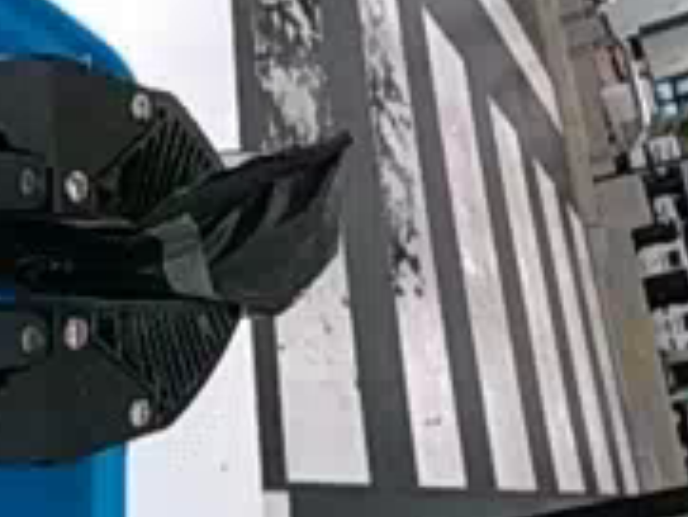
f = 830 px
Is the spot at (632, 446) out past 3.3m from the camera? Yes
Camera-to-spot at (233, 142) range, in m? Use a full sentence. From the lens, the spot at (233, 142) is about 0.55m away.
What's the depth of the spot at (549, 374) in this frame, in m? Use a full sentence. The spot at (549, 374) appears at a camera distance of 4.29m.
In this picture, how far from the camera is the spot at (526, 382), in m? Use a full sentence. Looking through the camera, the spot at (526, 382) is about 3.89m away.
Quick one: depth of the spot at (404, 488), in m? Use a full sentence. From the viewpoint of this photo, the spot at (404, 488) is 2.42m away.
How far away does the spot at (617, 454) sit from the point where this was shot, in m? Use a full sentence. Relative to the camera, the spot at (617, 454) sits at a depth of 5.54m.
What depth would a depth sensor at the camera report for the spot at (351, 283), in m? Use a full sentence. The z-distance from the camera to the spot at (351, 283) is 2.45m.
